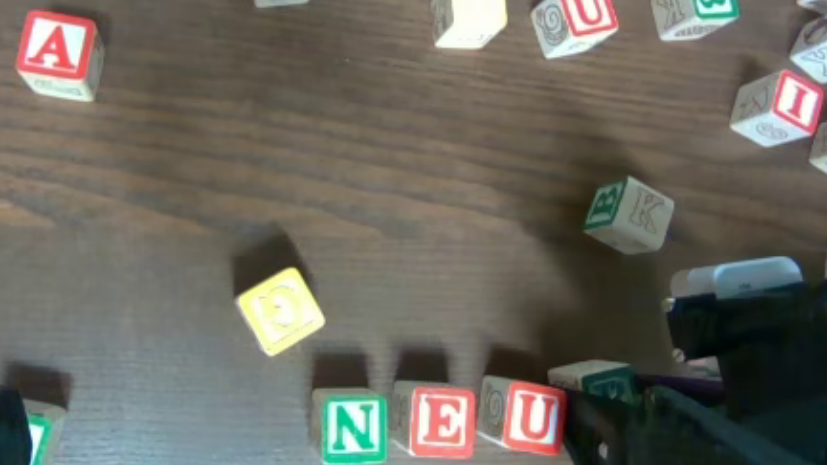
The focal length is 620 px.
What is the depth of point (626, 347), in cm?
34.1
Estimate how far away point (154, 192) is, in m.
0.306
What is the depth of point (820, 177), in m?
0.385
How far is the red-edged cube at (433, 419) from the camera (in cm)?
27.2
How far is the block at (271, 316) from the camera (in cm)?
27.9
